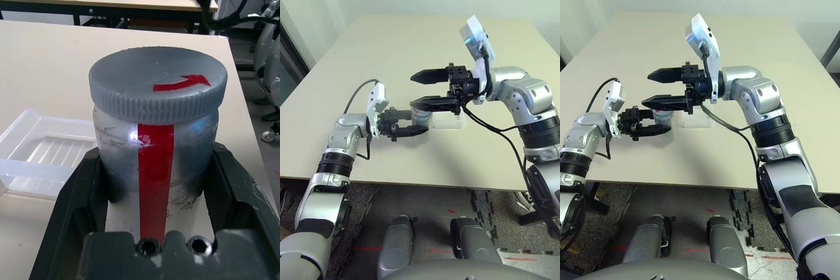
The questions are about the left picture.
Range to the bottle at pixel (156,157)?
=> ~0.081 metres.
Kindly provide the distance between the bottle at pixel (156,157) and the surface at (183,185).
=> ~0.020 metres.
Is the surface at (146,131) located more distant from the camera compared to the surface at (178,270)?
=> Yes.
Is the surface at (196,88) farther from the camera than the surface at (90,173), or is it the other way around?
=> The surface at (90,173).
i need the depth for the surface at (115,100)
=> ~0.072 metres.
